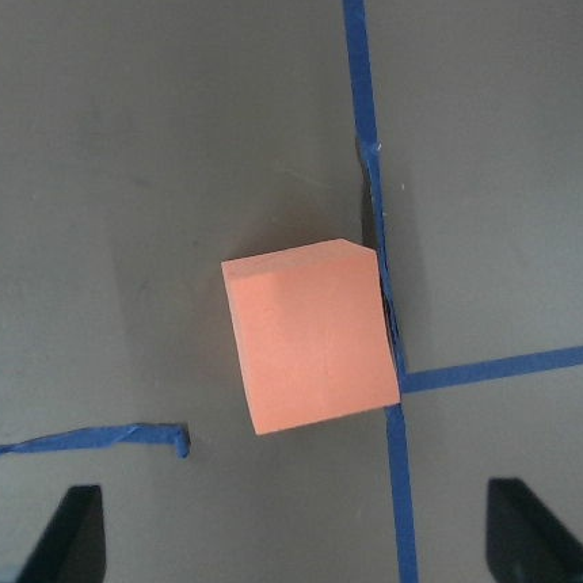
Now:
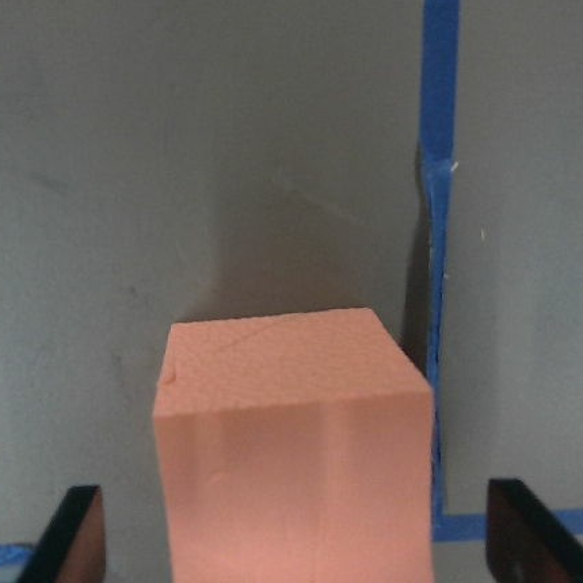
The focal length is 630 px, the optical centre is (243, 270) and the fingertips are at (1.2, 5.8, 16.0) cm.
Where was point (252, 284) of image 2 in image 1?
[268, 231]
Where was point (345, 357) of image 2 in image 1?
[329, 251]
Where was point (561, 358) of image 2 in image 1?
[463, 259]
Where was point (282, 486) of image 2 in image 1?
[303, 314]
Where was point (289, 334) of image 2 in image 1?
[295, 252]
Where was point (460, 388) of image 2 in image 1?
[403, 286]
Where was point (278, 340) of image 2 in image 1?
[289, 255]
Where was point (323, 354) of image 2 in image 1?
[316, 253]
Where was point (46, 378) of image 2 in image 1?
[146, 306]
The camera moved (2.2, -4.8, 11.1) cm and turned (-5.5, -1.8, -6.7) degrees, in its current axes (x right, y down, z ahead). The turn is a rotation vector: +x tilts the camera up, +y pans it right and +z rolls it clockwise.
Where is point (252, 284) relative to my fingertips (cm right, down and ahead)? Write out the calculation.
In image 1: (268, 231)
Lens distortion: small
Without the rotation = (268, 231) rotated by (5.5, 1.8, 6.7) degrees = (296, 174)
Parallax in y = 174 - 284 = -110 px
Pixels from centre = 174 - 270 = -96 px
Depth = (focal length · move down - pixels from centre · move ahead) / parallax = (630 · (-4.8) - (-96) · 11.1) / (-110) = (-3024 - (-1065.6)) / (-110) = -1958.4 / (-110) = 17.8 cm
Right of the camera = (x - centre x) · depth / focal length = (252 - 243) · 17.8 / 630 = 0.3 cm
Down from the camera = (y - centre y) · depth / focal length = (284 - 270) · 17.8 / 630 = 0.4 cm
Offset = (right, down, depth) - fingertips = (0.3, 0.4, 17.8) - (1.2, 5.8, 16.0) = (-0.9, -5.4, 1.8) cm
Is that point where the fingertips would close? no
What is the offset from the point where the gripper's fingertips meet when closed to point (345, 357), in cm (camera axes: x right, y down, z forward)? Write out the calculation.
In image 1: (329, 251)
Lens distortion: small
Without the rotation = (329, 251) rotated by (5.5, 1.8, 6.7) degrees = (355, 201)
Parallax in y = 201 - 357 = -156 px
Pixels from centre = 201 - 270 = -69 px
Depth = (focal length · move down - pixels from centre · move ahead) / parallax = (630 · (-4.8) - (-69) · 11.1) / (-156) = (-3024 - (-765.9)) / (-156) = -2258.1 / (-156) = 14.5 cm
Right of the camera = (x - centre x) · depth / focal length = (345 - 243) · 14.5 / 630 = 2.3 cm
Down from the camera = (y - centre y) · depth / focal length = (357 - 270) · 14.5 / 630 = 2.0 cm
Offset = (right, down, depth) - fingertips = (2.3, 2.0, 14.5) - (1.2, 5.8, 16.0) = (1.1, -3.8, -1.5) cm
Is that point where the fingertips would close? no
